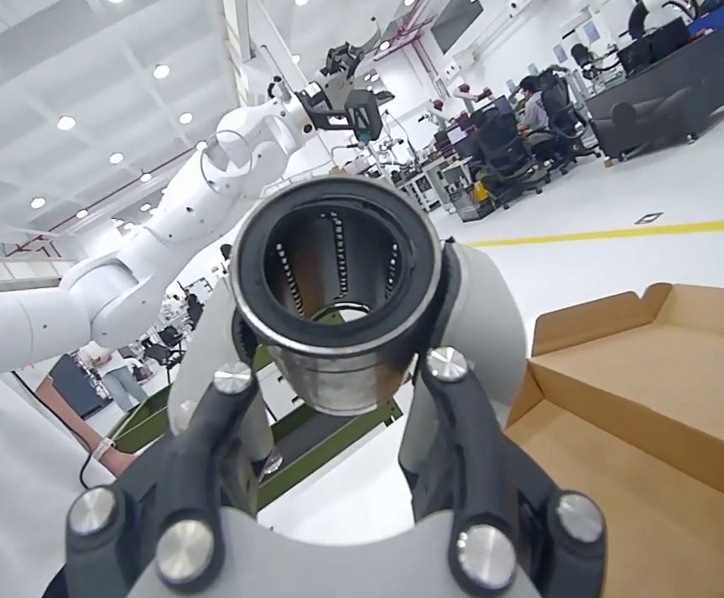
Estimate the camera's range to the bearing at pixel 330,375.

10.5 centimetres.

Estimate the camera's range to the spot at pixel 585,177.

350.9 centimetres.

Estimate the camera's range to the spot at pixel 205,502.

6.5 centimetres.

